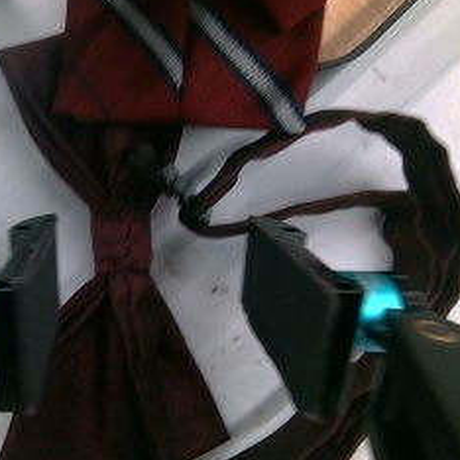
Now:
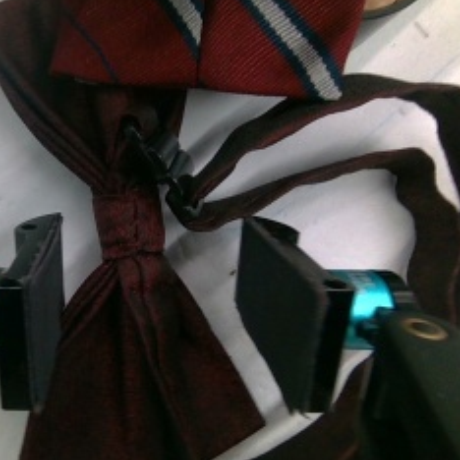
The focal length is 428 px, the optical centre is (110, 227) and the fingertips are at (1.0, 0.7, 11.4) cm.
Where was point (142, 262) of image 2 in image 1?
[131, 277]
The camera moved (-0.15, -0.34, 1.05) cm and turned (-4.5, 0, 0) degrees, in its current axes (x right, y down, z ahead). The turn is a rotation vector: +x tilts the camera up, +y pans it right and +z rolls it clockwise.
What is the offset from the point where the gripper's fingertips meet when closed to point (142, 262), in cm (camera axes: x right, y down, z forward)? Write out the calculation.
Same point in image 1: (131, 277)
Lens distortion: small
With the camera's turn undone = (131, 277) rotated by (4.5, 0, 0) degrees = (131, 243)
Shift in y = 243 - 262 = -19 px
Pixels from centre = 243 - 227 = 16 px
Depth = (focal length * move down - pixels from centre * move ahead) / shift = (428 * (-0.34) - 16 * 1.05) / (-19) = (-145.52 - 16.8) / (-19) = -162.32 / (-19) = 8.5 cm
Right of the camera = (x - centre x) * depth / focal length = (142 - 110) * 8.5 / 428 = 0.6 cm
Down from the camera = (y - centre y) * depth / focal length = (262 - 227) * 8.5 / 428 = 0.7 cm
From the fingertips = (right, down, depth) - fingertips = (0.6, 0.7, 8.5) - (1.0, 0.7, 11.4) = (-0.4, 0.0, -2.9) cm
Between the fingers? maybe
